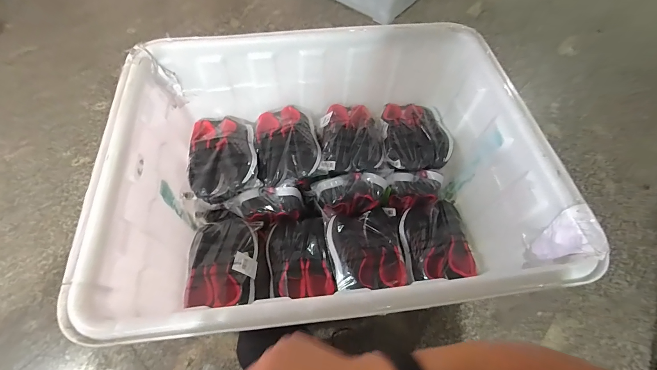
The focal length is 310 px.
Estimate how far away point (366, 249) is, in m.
0.85
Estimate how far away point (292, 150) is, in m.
0.93
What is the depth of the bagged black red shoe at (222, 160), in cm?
97.8
